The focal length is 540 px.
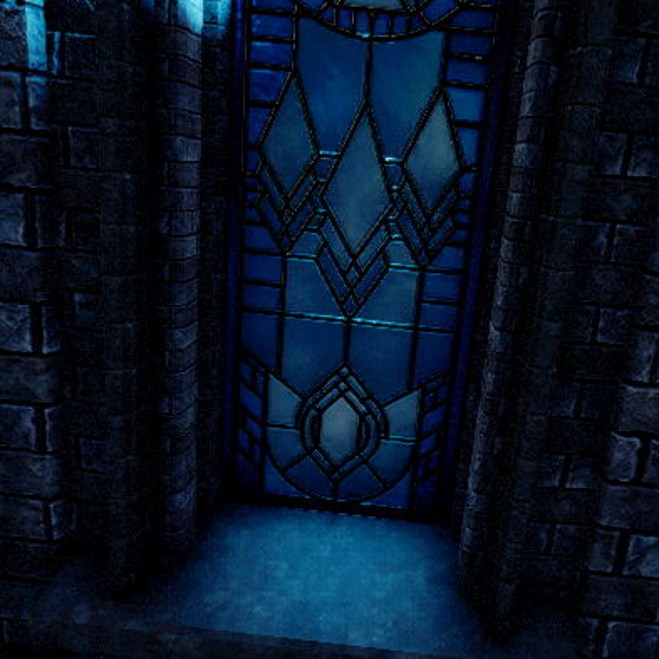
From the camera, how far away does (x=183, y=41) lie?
2.18 metres

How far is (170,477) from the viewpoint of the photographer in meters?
2.72

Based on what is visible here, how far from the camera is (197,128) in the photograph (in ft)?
7.85

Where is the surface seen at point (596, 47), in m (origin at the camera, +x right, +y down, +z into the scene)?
(0.93, -0.98, 1.70)

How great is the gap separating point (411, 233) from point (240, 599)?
192 centimetres

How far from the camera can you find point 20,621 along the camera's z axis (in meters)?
3.10

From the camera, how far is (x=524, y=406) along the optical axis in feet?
6.99

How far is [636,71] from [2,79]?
255 cm

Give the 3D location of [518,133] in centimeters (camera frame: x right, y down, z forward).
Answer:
(80, -83, 213)

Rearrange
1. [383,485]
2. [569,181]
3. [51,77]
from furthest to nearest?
[383,485]
[51,77]
[569,181]

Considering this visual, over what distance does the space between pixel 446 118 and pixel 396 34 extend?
45cm

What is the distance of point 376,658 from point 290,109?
2536 millimetres

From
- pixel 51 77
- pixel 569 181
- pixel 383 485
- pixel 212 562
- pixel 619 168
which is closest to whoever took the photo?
pixel 569 181

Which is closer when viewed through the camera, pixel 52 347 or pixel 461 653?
pixel 461 653

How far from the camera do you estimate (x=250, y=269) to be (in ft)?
9.36

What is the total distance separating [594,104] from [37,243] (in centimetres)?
234

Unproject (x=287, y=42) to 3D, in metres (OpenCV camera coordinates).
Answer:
(-0.18, -1.36, 2.52)

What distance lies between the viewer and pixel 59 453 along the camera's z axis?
282 centimetres

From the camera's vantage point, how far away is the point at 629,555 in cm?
242

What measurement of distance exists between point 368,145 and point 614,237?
4.02ft

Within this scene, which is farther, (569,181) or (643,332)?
(643,332)

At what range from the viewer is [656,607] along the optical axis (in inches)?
97.2

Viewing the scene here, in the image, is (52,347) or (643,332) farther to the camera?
(52,347)
